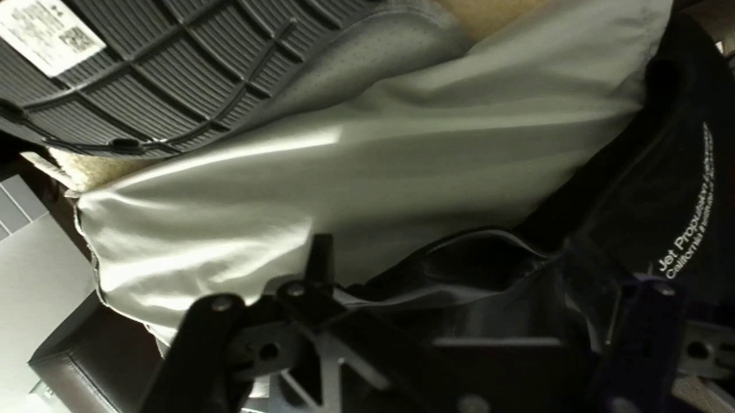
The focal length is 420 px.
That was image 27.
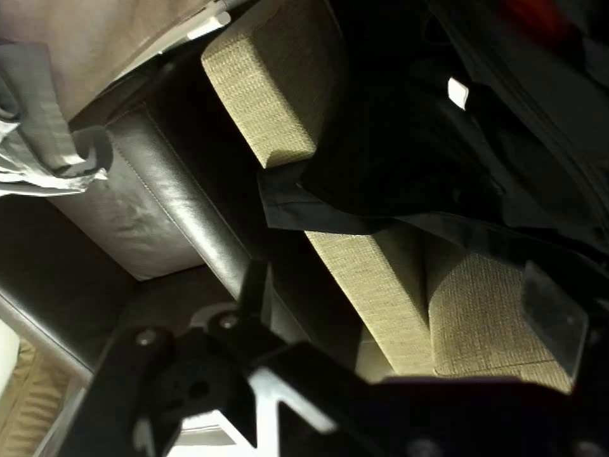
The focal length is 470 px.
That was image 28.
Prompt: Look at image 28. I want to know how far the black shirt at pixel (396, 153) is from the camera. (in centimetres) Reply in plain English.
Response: About 70.7 cm.

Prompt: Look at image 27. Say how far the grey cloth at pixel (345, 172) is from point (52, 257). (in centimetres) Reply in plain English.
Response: Somewhere around 131.1 cm.

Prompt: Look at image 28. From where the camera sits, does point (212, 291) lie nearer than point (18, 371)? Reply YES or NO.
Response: YES

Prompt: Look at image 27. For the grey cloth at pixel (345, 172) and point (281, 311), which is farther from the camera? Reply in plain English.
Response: The grey cloth at pixel (345, 172), by depth.

